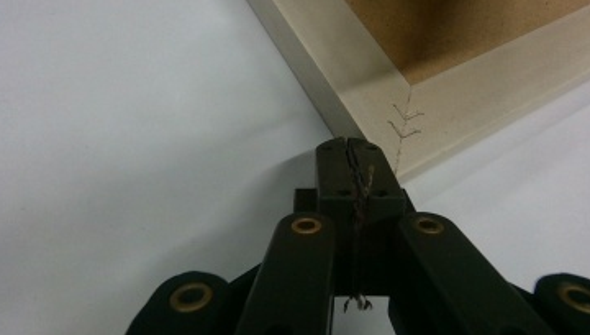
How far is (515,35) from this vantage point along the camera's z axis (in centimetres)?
16.1

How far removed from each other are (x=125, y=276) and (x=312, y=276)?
8.3cm

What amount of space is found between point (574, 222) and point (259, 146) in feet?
0.411

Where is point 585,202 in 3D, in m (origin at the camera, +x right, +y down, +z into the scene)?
(0.116, 0.014, 0.135)

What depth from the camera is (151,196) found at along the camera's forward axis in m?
0.127

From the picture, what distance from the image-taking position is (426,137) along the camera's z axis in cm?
13.6

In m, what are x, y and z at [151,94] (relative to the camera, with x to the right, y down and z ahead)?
(-0.057, -0.029, 0.144)

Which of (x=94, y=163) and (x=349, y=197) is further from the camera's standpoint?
(x=94, y=163)

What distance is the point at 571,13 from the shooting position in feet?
0.551

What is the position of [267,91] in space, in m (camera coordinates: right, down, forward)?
(-0.011, -0.031, 0.147)

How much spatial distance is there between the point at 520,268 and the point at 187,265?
4.58 inches

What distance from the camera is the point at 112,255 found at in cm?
11.9

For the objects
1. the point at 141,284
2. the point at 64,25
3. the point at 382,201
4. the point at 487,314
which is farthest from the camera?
the point at 64,25

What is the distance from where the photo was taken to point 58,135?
0.136 metres

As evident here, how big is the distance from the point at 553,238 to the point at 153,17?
188 millimetres

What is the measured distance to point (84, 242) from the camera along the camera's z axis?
121 millimetres

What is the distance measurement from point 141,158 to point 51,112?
0.042 m

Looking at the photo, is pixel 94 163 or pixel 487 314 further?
pixel 94 163

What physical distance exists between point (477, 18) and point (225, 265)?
158 millimetres

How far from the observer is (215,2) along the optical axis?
16.2 centimetres

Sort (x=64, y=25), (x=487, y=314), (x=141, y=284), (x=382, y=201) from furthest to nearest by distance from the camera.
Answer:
1. (x=64, y=25)
2. (x=141, y=284)
3. (x=382, y=201)
4. (x=487, y=314)

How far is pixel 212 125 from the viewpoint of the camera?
0.139 meters

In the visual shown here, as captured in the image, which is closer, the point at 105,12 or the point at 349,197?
the point at 349,197
